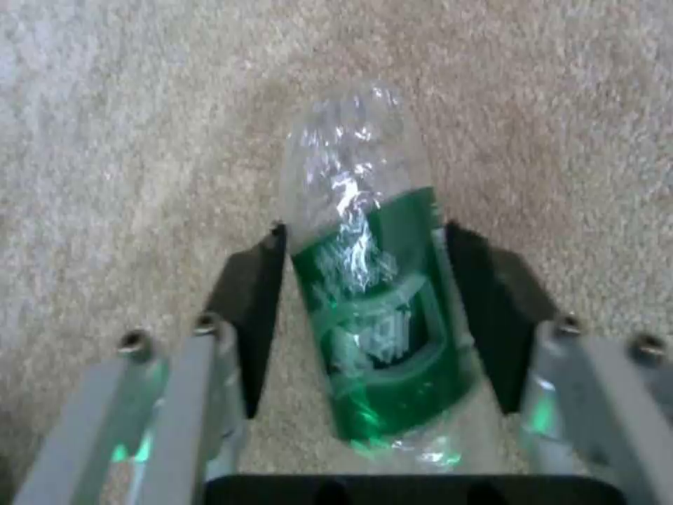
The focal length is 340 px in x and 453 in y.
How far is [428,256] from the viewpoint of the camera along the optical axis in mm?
118

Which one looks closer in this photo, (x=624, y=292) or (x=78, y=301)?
(x=624, y=292)

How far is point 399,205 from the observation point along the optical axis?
11.7 centimetres

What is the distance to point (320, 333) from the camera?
120mm

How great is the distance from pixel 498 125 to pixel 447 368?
0.321 ft

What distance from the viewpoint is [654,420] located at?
62 mm

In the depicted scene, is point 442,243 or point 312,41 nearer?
point 442,243

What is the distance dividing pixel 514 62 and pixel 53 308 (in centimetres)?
26.1

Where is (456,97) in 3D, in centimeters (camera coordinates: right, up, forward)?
(5.7, 5.6, 16.5)

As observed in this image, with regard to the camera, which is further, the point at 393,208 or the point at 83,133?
the point at 83,133

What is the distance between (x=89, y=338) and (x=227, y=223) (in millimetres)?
92

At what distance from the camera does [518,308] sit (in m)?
0.088

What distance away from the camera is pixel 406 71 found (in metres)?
0.169

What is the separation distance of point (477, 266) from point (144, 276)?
0.167 metres

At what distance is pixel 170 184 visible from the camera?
18.4 cm

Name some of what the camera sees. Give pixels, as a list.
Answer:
- clear bottle [365,308]

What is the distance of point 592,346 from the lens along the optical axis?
2.93 inches

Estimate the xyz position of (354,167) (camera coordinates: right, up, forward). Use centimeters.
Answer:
(0.6, 2.3, 12.3)
